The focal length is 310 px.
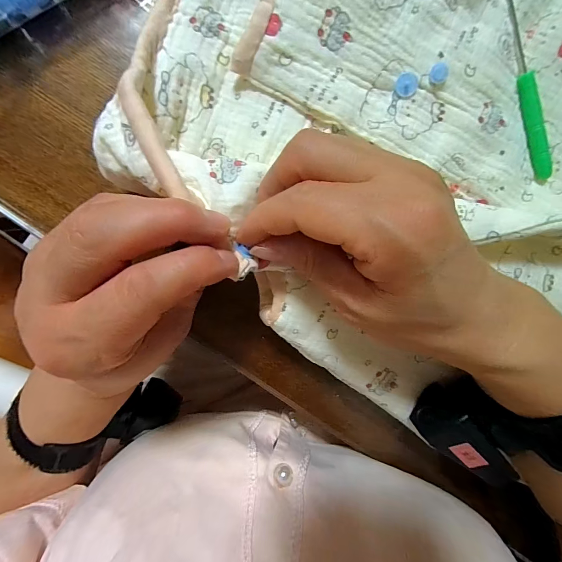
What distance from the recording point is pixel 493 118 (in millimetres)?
184

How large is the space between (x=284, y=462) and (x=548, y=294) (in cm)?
20.3

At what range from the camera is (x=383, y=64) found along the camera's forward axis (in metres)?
0.173

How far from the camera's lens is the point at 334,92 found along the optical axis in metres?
0.171

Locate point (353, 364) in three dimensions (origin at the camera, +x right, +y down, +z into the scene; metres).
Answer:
(0.044, 0.051, 0.190)

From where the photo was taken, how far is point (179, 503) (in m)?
0.177

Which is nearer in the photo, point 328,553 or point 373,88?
point 328,553

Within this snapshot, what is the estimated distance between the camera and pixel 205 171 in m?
0.143

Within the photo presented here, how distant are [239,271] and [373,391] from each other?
0.119 m

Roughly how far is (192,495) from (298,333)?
0.371 feet

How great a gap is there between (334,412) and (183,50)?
0.236 meters

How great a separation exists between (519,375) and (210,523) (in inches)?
7.04

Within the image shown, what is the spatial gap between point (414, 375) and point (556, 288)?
0.359 feet

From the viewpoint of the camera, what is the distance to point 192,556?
166 mm

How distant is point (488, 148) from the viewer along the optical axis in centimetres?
18.9

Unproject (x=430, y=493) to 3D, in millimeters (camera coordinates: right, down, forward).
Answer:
(95, 135, 199)

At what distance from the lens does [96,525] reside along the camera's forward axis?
171mm

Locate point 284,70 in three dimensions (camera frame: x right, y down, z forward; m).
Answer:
(0.002, -0.113, 0.167)

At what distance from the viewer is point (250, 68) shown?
0.540ft
